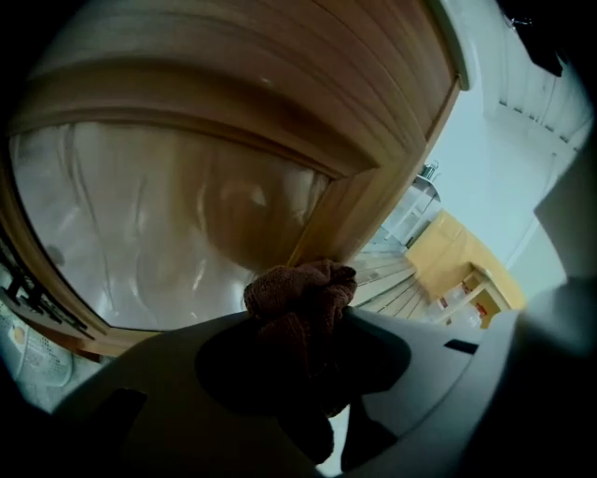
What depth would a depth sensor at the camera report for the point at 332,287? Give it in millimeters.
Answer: 103 millimetres
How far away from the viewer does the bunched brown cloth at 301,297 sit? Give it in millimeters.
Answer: 95 millimetres
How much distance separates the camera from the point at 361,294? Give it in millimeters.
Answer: 695 millimetres
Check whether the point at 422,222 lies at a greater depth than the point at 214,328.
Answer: yes
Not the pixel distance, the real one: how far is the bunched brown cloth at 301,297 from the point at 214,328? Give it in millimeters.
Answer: 60 millimetres
